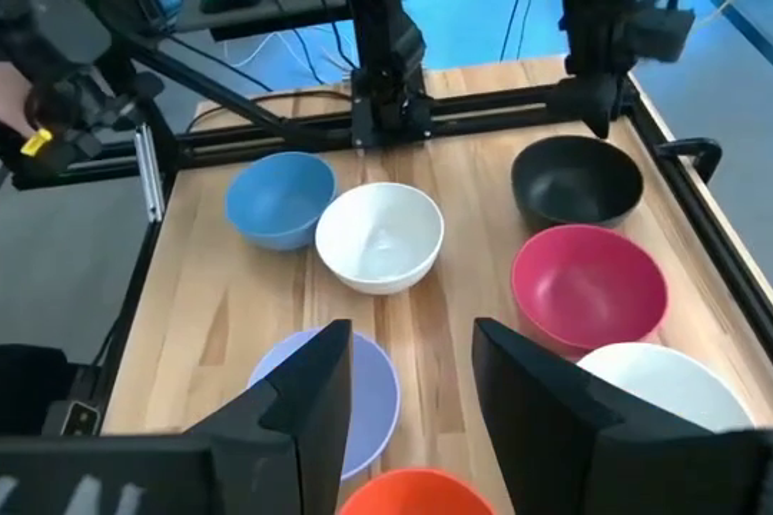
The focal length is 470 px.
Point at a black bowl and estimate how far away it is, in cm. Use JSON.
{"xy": [576, 176], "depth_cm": 61.1}
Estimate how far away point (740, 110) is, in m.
1.977
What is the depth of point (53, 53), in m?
0.374
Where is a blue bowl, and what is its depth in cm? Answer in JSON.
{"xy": [284, 188], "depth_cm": 66.1}
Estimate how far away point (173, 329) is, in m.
0.586
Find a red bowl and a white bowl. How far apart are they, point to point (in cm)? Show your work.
Red bowl: at (589, 286), depth ≈ 53.1 cm
White bowl: at (380, 236), depth ≈ 60.5 cm
Difference in the image plane ≈ 24.7 cm
Depth difference = 60.5 − 53.1 = 7.4 cm
Straight-line distance = √(difference in the image plane² + depth difference²) = √(24.7² + 7.4²) = 25.8 cm
